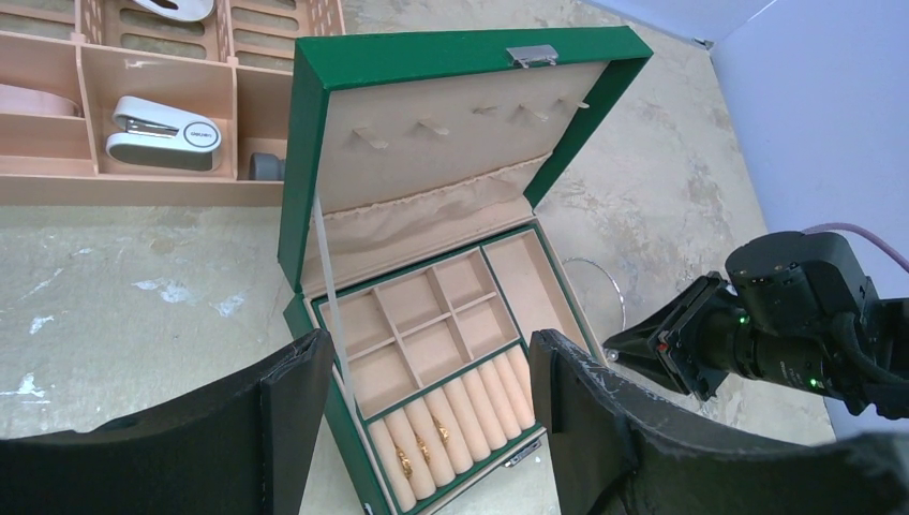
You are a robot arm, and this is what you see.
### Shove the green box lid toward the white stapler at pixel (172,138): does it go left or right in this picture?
left

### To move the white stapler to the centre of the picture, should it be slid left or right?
right

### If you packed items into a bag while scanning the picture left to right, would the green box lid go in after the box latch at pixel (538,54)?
no

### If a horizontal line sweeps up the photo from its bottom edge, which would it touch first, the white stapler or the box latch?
the white stapler

